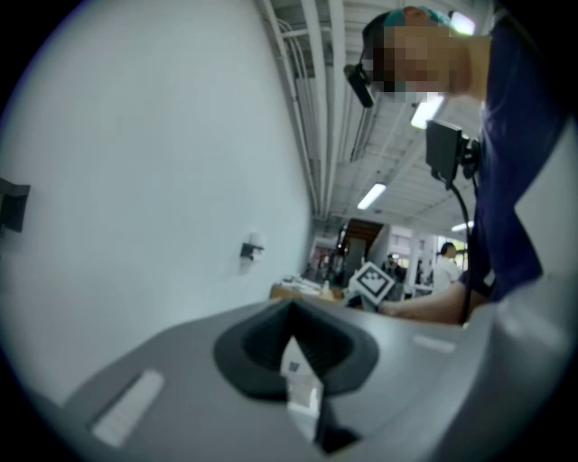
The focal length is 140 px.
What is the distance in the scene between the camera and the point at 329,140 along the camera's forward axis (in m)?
1.50

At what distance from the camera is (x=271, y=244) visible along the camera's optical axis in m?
1.38

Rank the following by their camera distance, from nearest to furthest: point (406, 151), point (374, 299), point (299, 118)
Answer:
1. point (374, 299)
2. point (299, 118)
3. point (406, 151)

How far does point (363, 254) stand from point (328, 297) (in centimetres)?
264.6

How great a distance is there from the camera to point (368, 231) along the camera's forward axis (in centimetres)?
409.1

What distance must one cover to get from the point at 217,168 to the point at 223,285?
2.092 feet

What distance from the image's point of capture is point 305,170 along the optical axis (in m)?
2.20

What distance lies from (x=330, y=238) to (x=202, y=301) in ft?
14.55

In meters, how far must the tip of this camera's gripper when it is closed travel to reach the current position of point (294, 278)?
2.08

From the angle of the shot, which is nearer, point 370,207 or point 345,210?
point 370,207

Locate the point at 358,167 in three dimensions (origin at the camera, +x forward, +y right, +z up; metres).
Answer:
(2.163, 1.253, 1.163)

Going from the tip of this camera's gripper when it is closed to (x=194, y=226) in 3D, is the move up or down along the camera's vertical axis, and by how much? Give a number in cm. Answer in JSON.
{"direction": "up", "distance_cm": 7.8}

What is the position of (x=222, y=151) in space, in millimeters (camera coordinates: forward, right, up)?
(542, -308, 376)

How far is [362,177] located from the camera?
2393 mm

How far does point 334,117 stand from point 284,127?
1.743 feet

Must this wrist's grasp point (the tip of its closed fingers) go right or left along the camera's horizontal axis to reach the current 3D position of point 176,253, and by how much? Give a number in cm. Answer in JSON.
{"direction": "left", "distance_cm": 43.1}

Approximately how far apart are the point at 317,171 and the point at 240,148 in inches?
75.39

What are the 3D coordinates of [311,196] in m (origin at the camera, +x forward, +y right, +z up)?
(3.176, 0.524, 0.855)

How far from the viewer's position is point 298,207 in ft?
7.28

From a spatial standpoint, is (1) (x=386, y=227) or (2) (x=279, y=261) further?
(1) (x=386, y=227)

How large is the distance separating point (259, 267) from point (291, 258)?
3.988 ft

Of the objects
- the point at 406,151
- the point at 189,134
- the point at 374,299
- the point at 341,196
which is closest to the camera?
the point at 374,299

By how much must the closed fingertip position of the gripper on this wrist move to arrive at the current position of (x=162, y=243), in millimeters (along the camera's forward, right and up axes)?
(254, -439, 15)

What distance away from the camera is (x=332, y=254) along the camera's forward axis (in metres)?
4.49

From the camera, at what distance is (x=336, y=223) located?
4.56 metres

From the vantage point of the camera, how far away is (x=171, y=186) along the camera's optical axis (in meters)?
0.36
